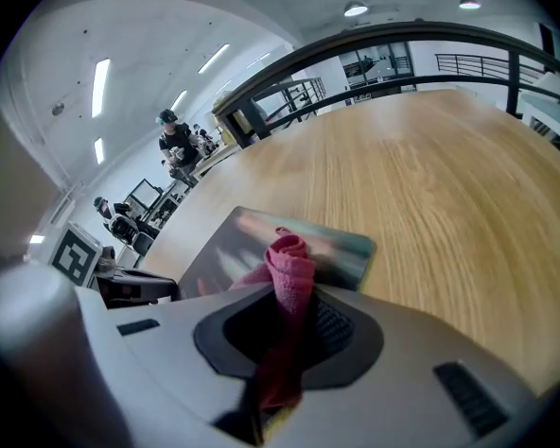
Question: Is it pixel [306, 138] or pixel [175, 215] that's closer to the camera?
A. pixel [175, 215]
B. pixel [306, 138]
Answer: B. pixel [306, 138]

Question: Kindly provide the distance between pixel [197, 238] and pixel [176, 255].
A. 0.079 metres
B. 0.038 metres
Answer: A. 0.079 metres

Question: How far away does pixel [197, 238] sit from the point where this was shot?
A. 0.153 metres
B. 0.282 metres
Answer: B. 0.282 metres

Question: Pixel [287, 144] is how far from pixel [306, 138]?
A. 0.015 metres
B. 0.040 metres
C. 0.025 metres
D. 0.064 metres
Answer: D. 0.064 metres

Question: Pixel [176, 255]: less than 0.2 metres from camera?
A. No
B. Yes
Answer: A. No

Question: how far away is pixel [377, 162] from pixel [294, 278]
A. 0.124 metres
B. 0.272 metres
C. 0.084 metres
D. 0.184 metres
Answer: D. 0.184 metres

